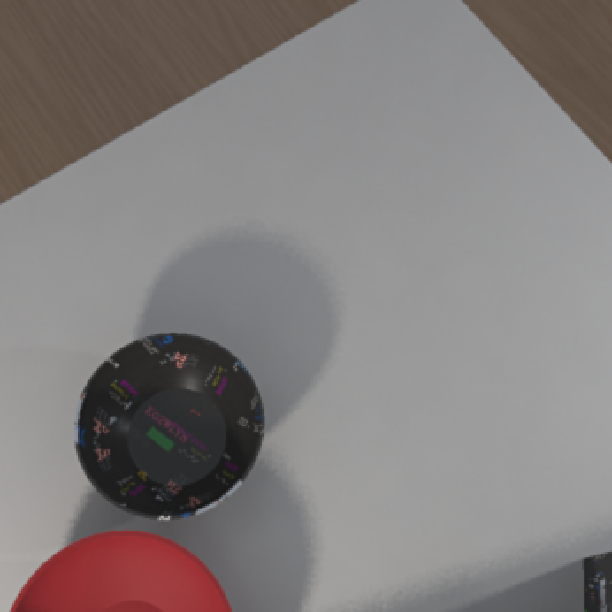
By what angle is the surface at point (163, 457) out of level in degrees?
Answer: approx. 0°
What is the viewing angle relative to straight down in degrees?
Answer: approx. 21°
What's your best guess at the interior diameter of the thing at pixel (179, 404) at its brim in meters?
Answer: approx. 0.12 meters
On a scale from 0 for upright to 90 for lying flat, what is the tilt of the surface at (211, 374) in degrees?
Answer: approx. 38°
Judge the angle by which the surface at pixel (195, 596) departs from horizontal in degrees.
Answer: approx. 41°
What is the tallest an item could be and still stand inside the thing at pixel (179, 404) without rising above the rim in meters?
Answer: approx. 0.04 meters
